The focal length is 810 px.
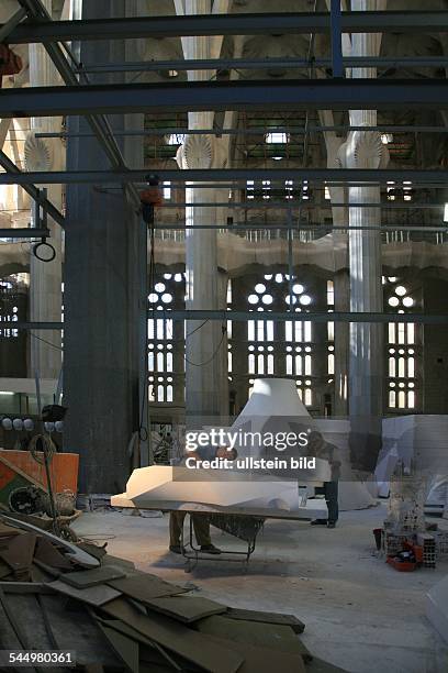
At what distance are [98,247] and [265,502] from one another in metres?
7.73

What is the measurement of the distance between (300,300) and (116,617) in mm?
37880

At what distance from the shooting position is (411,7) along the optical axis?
36969mm

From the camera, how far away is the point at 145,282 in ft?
54.9

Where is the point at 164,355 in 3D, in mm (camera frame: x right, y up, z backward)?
(-3164, -1016, -42625)

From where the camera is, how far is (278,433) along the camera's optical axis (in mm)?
17047

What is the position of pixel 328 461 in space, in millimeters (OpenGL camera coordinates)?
(1924, -2287, -14789)

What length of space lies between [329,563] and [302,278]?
33747 mm

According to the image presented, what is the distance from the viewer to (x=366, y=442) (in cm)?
2605

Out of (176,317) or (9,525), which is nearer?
(9,525)

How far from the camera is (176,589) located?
22.6ft

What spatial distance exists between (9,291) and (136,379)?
2795 centimetres

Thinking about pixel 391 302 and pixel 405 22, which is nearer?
pixel 405 22

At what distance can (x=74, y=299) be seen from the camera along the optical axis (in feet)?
51.4

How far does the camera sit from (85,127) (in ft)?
51.2

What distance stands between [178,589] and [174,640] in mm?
1087

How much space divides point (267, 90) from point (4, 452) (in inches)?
331

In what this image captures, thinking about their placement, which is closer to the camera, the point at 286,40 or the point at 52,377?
the point at 52,377

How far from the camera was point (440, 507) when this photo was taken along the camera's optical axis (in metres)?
14.8

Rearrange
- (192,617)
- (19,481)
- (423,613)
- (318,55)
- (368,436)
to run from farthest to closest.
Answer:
(318,55)
(368,436)
(19,481)
(423,613)
(192,617)

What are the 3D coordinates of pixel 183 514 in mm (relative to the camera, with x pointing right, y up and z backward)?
(-489, -2162, -9828)

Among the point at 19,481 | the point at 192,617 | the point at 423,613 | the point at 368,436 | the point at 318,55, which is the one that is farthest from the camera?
the point at 318,55

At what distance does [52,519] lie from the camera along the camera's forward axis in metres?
9.12
